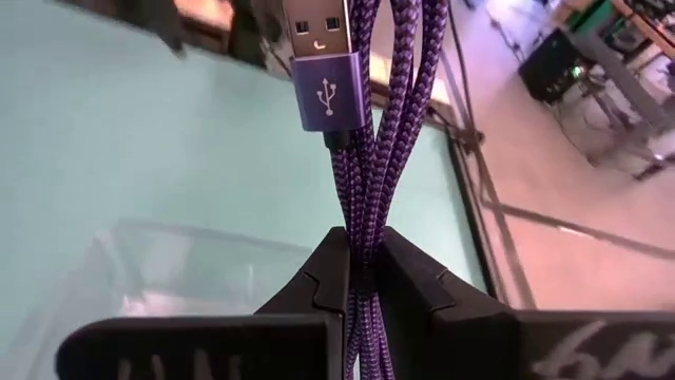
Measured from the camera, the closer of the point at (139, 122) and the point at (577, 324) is the point at (577, 324).
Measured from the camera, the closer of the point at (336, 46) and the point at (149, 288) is the point at (336, 46).
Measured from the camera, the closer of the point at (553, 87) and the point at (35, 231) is the point at (35, 231).
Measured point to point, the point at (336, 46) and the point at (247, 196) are 31.5 cm apart.
